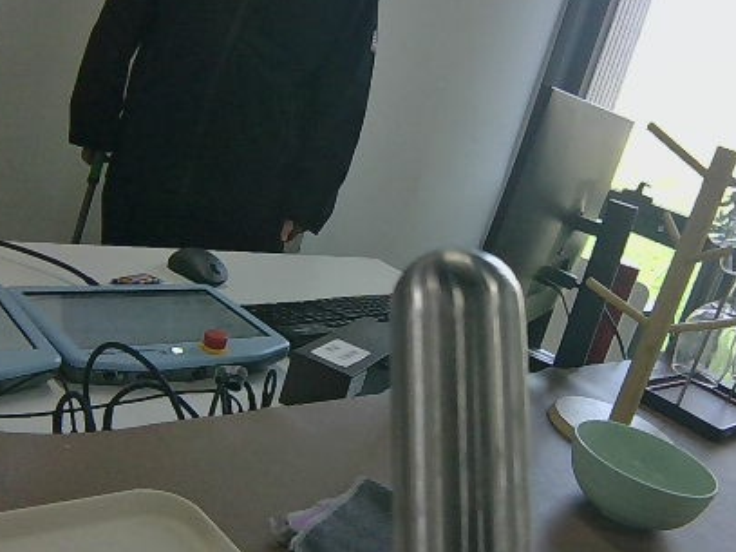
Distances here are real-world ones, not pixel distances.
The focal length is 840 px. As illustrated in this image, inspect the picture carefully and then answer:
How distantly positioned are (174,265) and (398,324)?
4.245ft

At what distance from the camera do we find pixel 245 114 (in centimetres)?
159.0

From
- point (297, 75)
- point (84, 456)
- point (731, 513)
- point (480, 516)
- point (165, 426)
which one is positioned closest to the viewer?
point (480, 516)

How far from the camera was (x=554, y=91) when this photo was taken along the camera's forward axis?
3.007 feet

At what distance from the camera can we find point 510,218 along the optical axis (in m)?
0.954

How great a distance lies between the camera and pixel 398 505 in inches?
4.82

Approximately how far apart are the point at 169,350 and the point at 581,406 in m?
0.488

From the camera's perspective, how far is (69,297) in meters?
1.061

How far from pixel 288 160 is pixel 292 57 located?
20.7 centimetres

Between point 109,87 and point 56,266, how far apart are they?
1.641 ft

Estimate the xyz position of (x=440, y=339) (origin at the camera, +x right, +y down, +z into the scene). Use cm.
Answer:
(1.0, 0.9, 12.1)

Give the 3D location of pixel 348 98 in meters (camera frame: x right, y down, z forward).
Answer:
(-0.039, -0.350, 1.663)

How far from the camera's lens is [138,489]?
1.821ft

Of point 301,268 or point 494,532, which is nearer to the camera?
point 494,532

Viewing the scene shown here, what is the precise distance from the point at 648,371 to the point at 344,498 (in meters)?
0.439

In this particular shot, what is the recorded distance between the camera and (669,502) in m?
0.694

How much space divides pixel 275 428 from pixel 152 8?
105.3 centimetres

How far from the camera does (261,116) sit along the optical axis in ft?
5.260

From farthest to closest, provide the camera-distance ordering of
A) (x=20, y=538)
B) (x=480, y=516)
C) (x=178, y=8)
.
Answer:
(x=178, y=8)
(x=20, y=538)
(x=480, y=516)

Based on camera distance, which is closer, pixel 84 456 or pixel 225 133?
pixel 84 456

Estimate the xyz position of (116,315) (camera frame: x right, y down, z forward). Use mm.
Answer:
(-309, 49, 1053)

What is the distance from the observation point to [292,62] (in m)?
1.589

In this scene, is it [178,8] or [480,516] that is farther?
[178,8]
